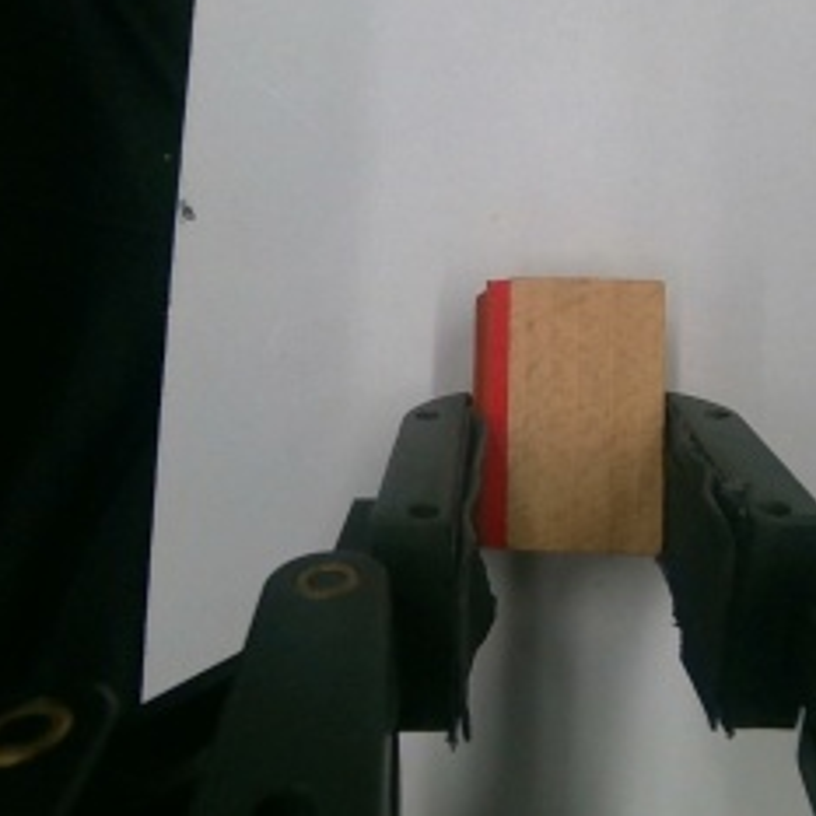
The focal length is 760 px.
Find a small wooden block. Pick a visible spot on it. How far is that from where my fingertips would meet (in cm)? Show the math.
Where the fingertips would meet: at (559, 450), depth ≈ 11.2 cm
Small wooden block: at (569, 330), depth ≈ 8.3 cm
Ahead = object depth − fingertip depth = 8.3 − 11.2 = -2.9 cm
Right of the fingertips ≈ -0.1 cm
Down from the fingertips ≈ -1.5 cm
Distance = √(ahead² + right² + down²) = √((-2.9)² + (-0.1)² + (-1.5)²) = 3.3 cm
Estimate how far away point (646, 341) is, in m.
0.084
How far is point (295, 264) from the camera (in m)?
0.119
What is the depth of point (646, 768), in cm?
11.2
